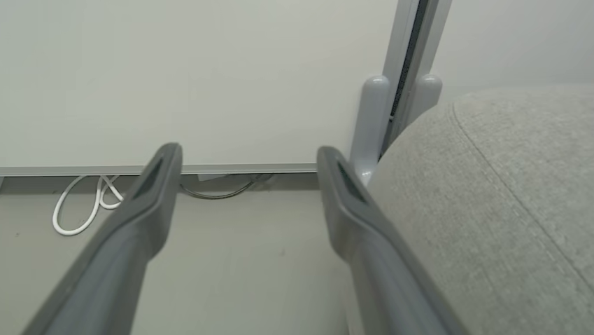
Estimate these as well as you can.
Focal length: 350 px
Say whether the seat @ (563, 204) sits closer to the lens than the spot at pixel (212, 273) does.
Yes.
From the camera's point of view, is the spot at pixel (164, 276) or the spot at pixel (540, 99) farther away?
The spot at pixel (164, 276).
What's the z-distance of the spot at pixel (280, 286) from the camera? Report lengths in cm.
Approx. 50.1 cm.
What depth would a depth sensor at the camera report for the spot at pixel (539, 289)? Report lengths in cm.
Approx. 15.2 cm.
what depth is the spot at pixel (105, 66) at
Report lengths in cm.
Approx. 43.7 cm.
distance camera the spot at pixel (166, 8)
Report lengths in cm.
Approx. 40.4 cm.
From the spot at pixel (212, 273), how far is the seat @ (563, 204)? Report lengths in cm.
Approx. 43.8 cm.
